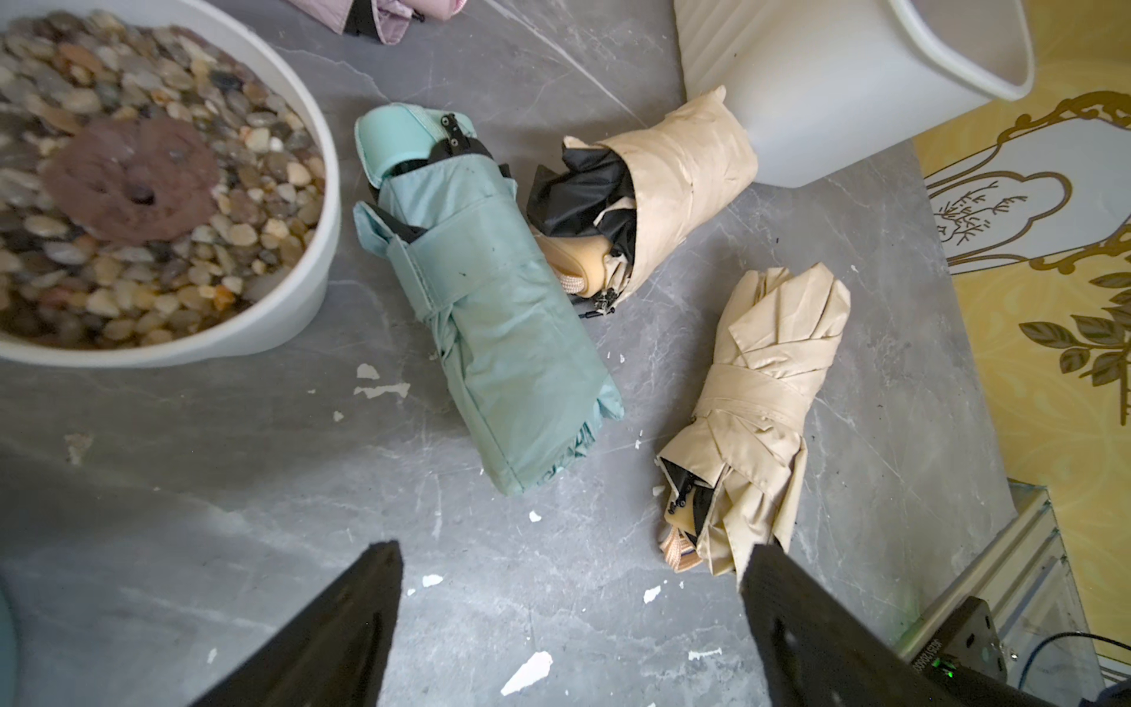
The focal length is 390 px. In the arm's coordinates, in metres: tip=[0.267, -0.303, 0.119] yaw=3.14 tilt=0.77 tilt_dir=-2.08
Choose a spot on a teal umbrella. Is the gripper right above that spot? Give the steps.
Teal umbrella: pixel (490, 319)
Spot straight below the gripper: (471, 492)
Gap right in the picture ≈ -0.005 m (measured parallel to the ground, though from here the point appears right of the landing spot)
Gap up in the picture ≈ 0.071 m
Picture right, in the arm's axes = (cos(yaw), sin(yaw)) = (cos(3.14), sin(3.14)) = (-1.000, 0.002)
Picture up, in the arm's axes = (-sin(yaw), cos(yaw)) = (-0.002, -1.000)
Move = gap right × picture right + gap up × picture up = -0.005 × (-1.000, 0.002) + 0.071 × (-0.002, -1.000) = (0.005, -0.071) m
Target = tip + move = (0.267, -0.303) + (0.005, -0.071) = (0.272, -0.374) m
Distance to move = √(0.005² + (-0.071)²) = 0.071 m
Lined up (within 0.02 m)? 0.071 ≥ 0.02, so no
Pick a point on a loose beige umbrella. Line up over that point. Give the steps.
Loose beige umbrella: pixel (678, 184)
Spot straight below the gripper: (471, 492)
Gap right in the picture ≈ 0.088 m
Gap up in the picture ≈ 0.145 m
Picture right, in the arm's axes = (cos(yaw), sin(yaw)) = (cos(3.14), sin(3.14)) = (-1.000, 0.002)
Picture up, in the arm's axes = (-sin(yaw), cos(yaw)) = (-0.002, -1.000)
Move = gap right × picture right + gap up × picture up = 0.088 × (-1.000, 0.002) + 0.145 × (-0.002, -1.000) = (-0.088, -0.145) m
Target = tip + move = (0.267, -0.303) + (-0.088, -0.145) = (0.179, -0.448) m
Distance to move = √((-0.088)² + (-0.145)²) = 0.170 m
Lined up already (within 0.02 m)? 0.170 ≥ 0.02, so no
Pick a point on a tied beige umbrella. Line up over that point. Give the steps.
Tied beige umbrella: pixel (764, 393)
Spot straight below the gripper: (471, 492)
Gap right in the picture ≈ 0.151 m
Gap up in the picture ≈ 0.046 m
Picture right, in the arm's axes = (cos(yaw), sin(yaw)) = (cos(3.14), sin(3.14)) = (-1.000, 0.002)
Picture up, in the arm's axes = (-sin(yaw), cos(yaw)) = (-0.002, -1.000)
Move = gap right × picture right + gap up × picture up = 0.151 × (-1.000, 0.002) + 0.046 × (-0.002, -1.000) = (-0.151, -0.046) m
Target = tip + move = (0.267, -0.303) + (-0.151, -0.046) = (0.116, -0.349) m
Distance to move = √((-0.151)² + (-0.046)²) = 0.158 m
Lined up already (within 0.02 m)? 0.158 ≥ 0.02, so no
